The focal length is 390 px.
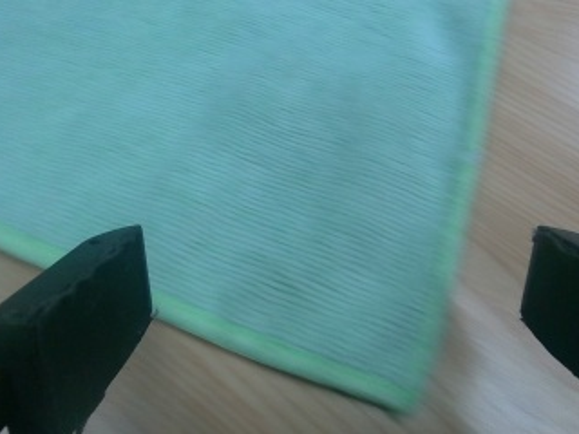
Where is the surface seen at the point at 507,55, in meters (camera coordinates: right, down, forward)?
(0.094, -0.070, 0.167)

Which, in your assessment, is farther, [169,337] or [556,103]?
[556,103]

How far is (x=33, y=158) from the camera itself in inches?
6.09

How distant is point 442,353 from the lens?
0.117 m

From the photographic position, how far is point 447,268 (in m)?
0.128

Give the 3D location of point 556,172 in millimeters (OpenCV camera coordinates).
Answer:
(98, -16, 141)

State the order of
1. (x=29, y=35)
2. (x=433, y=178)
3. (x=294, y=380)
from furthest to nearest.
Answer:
(x=29, y=35), (x=433, y=178), (x=294, y=380)

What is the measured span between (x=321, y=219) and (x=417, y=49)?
0.093 m

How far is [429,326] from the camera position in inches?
4.74

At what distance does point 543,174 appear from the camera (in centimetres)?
14.1

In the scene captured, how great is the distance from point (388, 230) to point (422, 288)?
22 millimetres

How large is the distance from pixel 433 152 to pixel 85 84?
148mm

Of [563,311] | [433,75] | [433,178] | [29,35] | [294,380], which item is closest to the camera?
[563,311]

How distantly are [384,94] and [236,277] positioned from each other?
9.5 centimetres

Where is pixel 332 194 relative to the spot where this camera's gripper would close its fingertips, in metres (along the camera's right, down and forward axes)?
(0.004, -0.017, 0.030)

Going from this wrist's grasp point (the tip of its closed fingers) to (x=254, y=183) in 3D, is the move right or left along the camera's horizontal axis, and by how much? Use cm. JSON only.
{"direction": "left", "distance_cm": 2.5}

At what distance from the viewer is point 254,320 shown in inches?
4.87

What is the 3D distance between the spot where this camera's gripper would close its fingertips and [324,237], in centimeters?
2.3

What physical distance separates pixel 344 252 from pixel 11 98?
0.155 m

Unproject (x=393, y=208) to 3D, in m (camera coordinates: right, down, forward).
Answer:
(0.037, -0.003, 0.138)

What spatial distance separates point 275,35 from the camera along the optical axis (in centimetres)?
17.8

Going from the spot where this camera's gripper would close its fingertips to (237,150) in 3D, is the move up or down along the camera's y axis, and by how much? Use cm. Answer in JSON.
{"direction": "up", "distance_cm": 3.4}

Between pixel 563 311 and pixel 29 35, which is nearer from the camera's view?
pixel 563 311

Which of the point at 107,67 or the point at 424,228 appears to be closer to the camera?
the point at 424,228

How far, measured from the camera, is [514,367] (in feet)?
0.374

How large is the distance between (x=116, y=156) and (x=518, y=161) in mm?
153

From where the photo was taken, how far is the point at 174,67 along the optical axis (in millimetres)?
172
